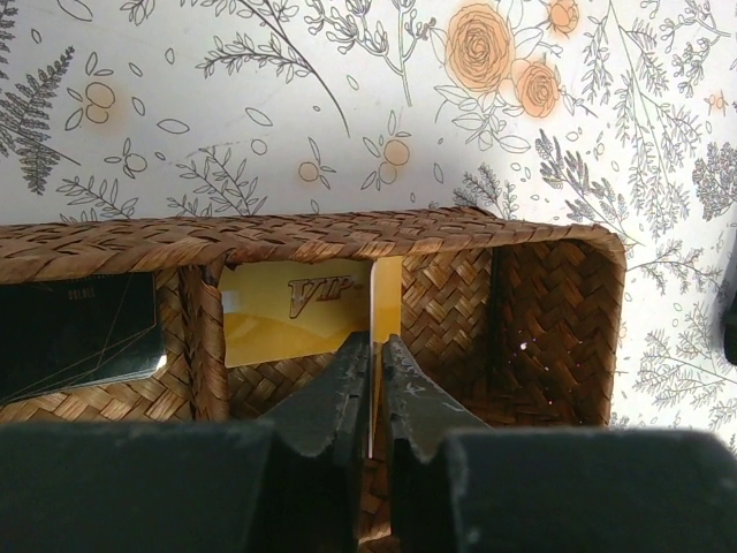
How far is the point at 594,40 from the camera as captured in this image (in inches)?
10.29

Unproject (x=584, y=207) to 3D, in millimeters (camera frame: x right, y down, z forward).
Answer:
(124, -39, 280)

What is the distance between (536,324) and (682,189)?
172 millimetres

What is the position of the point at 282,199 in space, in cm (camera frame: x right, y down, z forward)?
(-3.5, -3.1, 20.4)

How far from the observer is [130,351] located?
0.183 m

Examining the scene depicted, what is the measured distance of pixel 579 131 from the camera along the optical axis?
0.268 meters

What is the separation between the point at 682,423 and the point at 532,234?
300 mm

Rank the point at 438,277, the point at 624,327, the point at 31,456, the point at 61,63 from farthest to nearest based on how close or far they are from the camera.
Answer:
the point at 624,327
the point at 438,277
the point at 61,63
the point at 31,456

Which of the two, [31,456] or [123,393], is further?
[123,393]

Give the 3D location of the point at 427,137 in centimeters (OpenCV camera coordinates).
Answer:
(2.7, -6.4, 22.8)

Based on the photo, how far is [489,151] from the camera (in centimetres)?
24.4

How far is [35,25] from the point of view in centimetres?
16.0

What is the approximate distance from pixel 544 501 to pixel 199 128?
185 mm

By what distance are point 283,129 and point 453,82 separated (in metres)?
0.085

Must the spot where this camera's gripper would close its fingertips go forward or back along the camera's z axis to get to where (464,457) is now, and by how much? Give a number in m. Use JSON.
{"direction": "back", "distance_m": 0.114}

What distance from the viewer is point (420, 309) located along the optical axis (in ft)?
0.792

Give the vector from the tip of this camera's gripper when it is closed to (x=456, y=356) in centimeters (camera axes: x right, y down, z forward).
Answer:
(4.4, 2.1, 10.7)

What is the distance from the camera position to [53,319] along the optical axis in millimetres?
169

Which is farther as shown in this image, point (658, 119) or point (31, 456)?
point (658, 119)

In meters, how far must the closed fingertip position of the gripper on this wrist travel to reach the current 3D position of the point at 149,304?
0.089

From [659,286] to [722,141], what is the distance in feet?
0.353

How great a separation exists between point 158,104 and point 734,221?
379 mm

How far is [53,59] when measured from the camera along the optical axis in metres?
0.164

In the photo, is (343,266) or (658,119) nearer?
(343,266)

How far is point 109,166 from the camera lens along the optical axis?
17.6 cm

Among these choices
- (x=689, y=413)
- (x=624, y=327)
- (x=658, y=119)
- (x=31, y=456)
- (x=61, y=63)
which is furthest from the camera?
(x=689, y=413)

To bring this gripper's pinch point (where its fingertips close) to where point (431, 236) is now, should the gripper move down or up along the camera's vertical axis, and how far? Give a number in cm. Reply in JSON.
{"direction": "up", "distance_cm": 3.3}
